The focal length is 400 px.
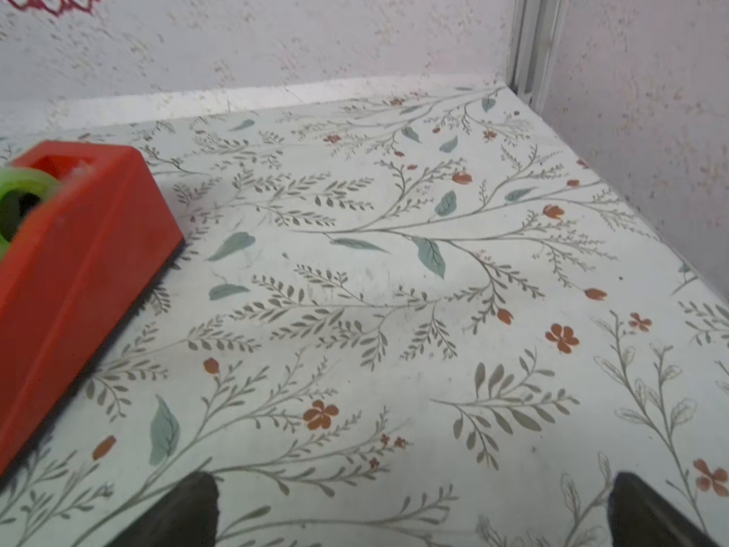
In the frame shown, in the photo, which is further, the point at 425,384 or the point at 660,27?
the point at 660,27

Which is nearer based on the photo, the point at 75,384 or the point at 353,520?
the point at 353,520

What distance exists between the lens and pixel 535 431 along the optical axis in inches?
6.78

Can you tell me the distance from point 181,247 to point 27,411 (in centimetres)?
11.7

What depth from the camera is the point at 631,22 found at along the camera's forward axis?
0.998 feet

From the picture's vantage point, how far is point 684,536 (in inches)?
2.59

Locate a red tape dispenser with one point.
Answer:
(0, 316)

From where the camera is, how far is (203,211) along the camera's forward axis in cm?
30.5

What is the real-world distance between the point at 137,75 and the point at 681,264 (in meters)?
0.511

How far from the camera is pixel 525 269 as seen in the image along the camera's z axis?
0.237 m

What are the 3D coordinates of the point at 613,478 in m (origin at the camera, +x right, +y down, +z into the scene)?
(0.103, 0.080, 0.155)

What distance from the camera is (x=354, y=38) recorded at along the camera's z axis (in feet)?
1.435

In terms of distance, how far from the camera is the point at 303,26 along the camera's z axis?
0.426 meters

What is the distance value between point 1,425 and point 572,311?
0.860ft

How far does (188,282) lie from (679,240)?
0.353 metres

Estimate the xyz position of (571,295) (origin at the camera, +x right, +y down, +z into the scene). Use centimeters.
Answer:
(12.1, 1.2, 22.1)

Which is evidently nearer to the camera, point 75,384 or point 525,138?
point 75,384

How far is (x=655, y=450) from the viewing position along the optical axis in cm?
16.0
